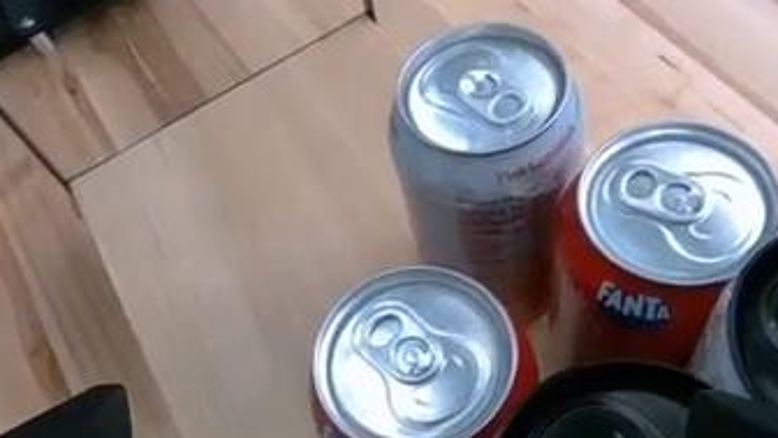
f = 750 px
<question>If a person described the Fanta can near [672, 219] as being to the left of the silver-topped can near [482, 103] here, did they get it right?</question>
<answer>No.</answer>
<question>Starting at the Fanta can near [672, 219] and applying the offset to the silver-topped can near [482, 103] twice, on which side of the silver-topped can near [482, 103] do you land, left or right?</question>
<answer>Left.</answer>
